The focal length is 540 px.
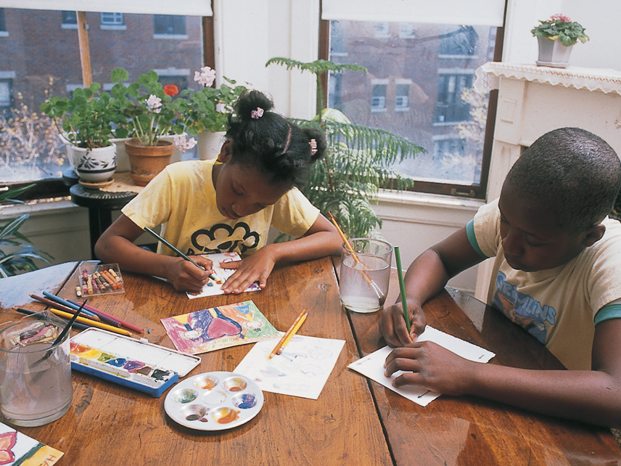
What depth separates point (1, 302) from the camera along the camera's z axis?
1.19 meters

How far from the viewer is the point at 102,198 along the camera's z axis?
2.10 meters

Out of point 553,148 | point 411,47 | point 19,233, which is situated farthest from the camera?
point 411,47

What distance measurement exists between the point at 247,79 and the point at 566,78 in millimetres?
1512

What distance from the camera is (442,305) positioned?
1293 millimetres

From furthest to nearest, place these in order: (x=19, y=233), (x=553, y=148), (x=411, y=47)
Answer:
(x=411, y=47) → (x=19, y=233) → (x=553, y=148)

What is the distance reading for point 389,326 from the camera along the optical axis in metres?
1.10

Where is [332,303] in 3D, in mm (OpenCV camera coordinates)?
(52, 166, 1266)

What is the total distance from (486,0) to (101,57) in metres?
1.84

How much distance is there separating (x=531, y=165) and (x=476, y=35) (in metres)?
1.92

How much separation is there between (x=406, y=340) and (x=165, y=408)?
469mm

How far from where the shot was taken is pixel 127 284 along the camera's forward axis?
4.34 ft

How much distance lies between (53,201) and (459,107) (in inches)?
81.0

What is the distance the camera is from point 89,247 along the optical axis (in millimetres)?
2617

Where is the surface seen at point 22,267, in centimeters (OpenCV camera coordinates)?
(-120, 14, 228)

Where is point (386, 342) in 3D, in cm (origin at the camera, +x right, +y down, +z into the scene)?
(15, 22, 110)

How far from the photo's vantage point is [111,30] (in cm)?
249

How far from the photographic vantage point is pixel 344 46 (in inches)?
112

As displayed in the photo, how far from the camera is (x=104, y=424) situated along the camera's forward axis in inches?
32.3

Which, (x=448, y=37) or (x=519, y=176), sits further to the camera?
(x=448, y=37)

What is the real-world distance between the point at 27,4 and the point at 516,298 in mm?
2189

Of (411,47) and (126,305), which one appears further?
(411,47)
